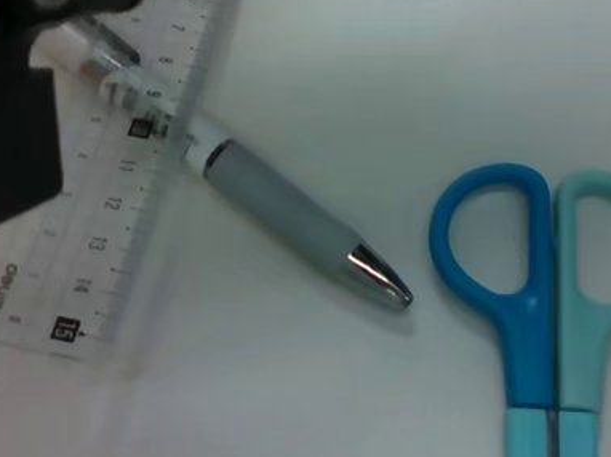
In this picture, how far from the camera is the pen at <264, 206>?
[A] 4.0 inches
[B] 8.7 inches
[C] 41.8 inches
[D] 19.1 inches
B
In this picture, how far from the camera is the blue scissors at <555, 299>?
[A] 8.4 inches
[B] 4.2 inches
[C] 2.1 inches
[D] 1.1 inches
A
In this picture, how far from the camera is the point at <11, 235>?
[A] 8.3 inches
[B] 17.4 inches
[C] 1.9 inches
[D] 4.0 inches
A
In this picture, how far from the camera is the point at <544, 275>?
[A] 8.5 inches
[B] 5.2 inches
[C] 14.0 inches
A
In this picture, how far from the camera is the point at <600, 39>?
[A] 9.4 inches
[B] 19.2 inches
A
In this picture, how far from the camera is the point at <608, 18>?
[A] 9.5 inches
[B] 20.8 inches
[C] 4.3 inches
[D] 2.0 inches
A
